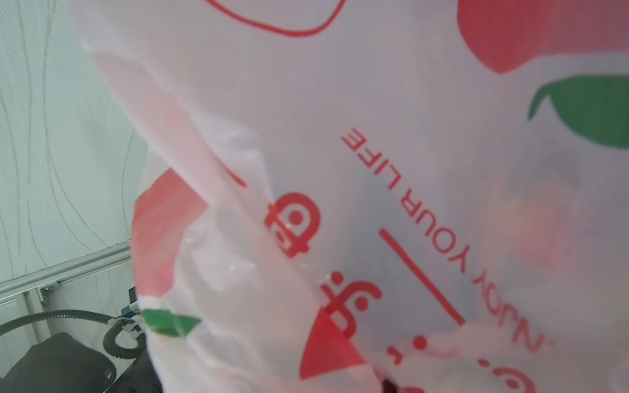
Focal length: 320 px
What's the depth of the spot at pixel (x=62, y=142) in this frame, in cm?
56 centimeters
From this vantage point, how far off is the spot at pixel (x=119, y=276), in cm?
77 centimeters
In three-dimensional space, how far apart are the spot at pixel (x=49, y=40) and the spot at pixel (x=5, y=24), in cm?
3 centimeters
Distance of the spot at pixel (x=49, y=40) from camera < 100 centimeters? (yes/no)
Yes
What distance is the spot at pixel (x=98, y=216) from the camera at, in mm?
694 millimeters
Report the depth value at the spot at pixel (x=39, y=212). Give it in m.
0.62 meters
